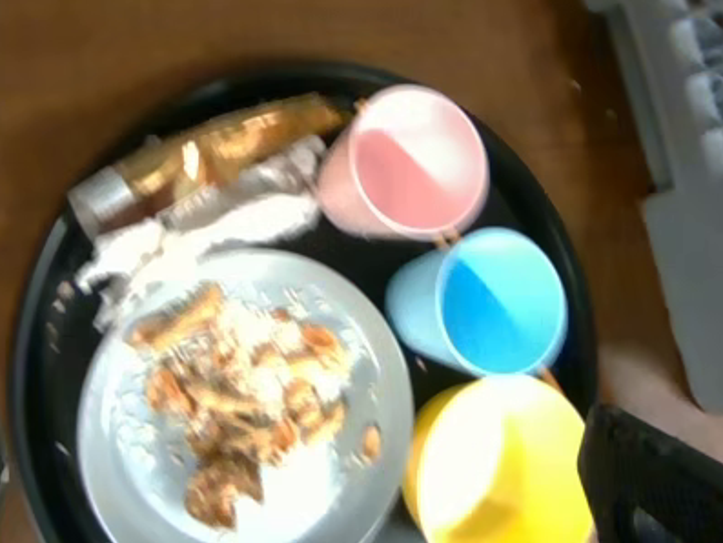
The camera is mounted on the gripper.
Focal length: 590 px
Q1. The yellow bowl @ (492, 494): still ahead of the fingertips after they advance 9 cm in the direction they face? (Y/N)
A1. Y

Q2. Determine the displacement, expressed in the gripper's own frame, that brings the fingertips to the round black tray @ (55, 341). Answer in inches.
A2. 5.1 in left, 4.7 in down and 7.3 in forward

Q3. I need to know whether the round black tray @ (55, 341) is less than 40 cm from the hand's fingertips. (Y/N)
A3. Y

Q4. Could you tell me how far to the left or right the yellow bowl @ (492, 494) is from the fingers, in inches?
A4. 4.9 in right

